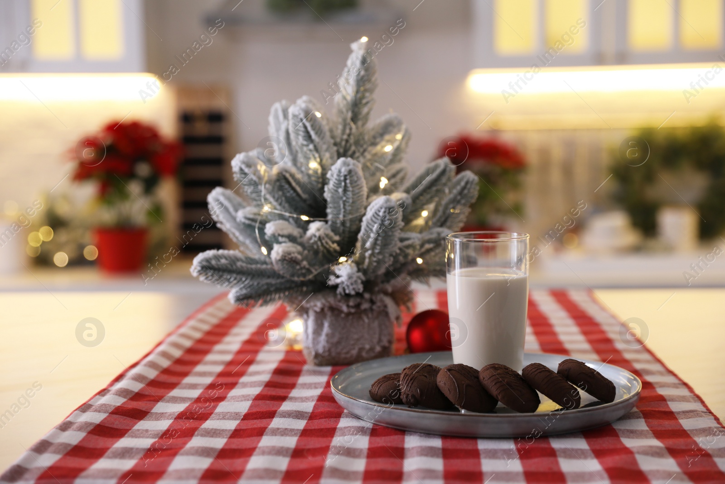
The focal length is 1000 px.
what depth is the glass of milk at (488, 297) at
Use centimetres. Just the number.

95.0

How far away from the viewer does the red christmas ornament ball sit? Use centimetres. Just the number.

105.2

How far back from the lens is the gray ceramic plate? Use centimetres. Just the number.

81.4

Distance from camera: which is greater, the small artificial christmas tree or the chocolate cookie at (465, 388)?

small artificial christmas tree

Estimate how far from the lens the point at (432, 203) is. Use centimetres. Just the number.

107.3

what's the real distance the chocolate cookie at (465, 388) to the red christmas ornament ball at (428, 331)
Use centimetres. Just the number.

22.4

